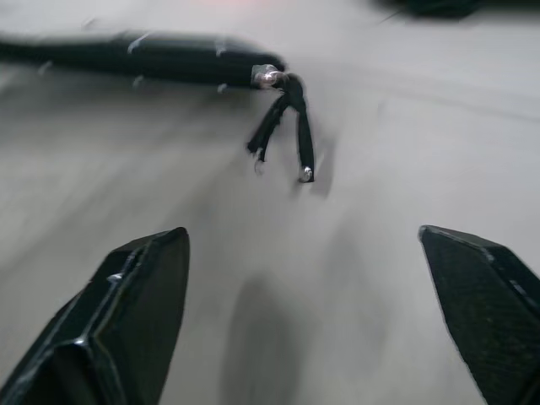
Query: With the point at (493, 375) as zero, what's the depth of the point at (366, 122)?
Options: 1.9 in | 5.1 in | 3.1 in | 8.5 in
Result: 5.1 in
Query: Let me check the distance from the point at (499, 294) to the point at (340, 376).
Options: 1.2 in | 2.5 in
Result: 2.5 in
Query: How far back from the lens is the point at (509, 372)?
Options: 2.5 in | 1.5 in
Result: 2.5 in
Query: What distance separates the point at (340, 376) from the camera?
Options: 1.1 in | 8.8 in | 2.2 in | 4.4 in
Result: 4.4 in
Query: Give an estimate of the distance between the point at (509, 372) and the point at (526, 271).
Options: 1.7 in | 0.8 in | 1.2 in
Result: 0.8 in
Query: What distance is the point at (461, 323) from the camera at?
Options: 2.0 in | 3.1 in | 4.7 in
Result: 3.1 in
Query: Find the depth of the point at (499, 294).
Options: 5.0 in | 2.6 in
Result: 2.6 in
